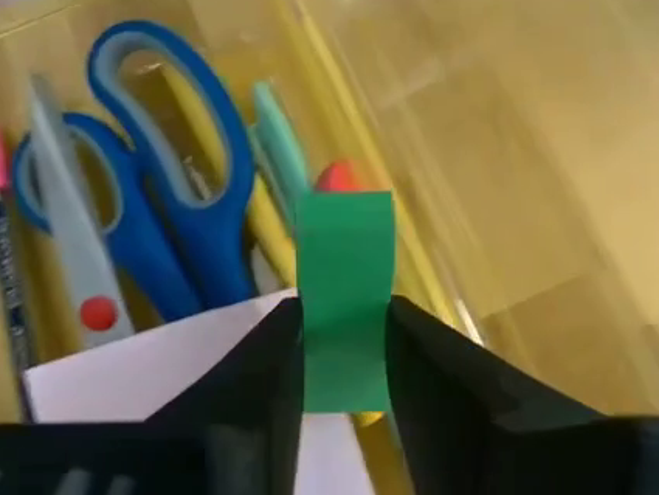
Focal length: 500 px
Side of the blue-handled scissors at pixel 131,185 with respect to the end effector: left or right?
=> Left
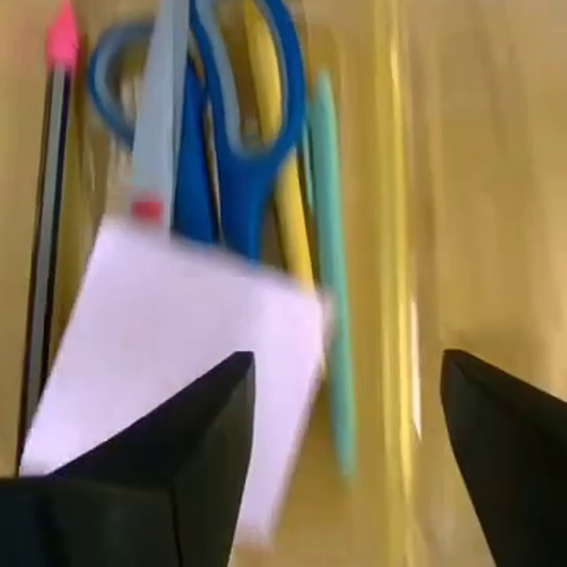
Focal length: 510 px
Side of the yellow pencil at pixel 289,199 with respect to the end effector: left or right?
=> Left
